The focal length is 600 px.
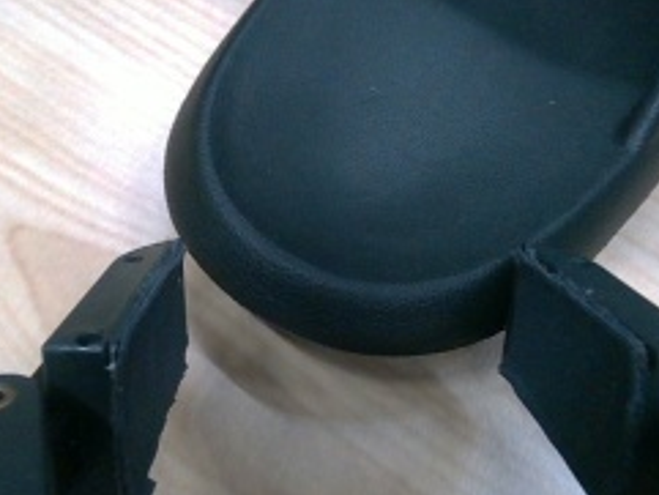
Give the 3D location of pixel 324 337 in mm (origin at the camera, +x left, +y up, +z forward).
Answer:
(1, -14, 95)

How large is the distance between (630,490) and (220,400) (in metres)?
0.068

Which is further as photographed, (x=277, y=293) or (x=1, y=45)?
(x=1, y=45)

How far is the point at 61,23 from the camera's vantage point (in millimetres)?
156

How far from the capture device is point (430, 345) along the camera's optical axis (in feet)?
0.312

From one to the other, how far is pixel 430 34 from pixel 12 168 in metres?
0.099

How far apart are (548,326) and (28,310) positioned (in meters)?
0.095

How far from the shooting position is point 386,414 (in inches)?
4.47

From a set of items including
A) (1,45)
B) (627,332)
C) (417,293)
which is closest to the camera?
(627,332)

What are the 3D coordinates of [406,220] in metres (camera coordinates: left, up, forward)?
(-0.013, 0.005, 0.103)

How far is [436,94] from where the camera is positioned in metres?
0.123

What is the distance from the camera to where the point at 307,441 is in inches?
4.29

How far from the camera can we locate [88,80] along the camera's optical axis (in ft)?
0.482

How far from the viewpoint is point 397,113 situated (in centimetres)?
12.0

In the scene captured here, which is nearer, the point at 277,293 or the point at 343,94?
the point at 277,293

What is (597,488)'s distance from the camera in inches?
2.88

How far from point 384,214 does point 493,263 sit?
0.020m

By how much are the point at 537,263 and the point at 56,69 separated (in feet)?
0.411

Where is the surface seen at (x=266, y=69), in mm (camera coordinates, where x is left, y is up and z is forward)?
(13, 37, 124)

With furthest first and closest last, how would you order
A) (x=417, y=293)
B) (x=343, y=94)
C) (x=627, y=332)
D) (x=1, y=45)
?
(x=1, y=45), (x=343, y=94), (x=417, y=293), (x=627, y=332)

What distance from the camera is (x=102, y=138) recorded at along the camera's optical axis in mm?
138

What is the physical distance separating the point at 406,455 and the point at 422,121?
6.4 cm

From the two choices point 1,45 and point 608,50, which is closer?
point 608,50
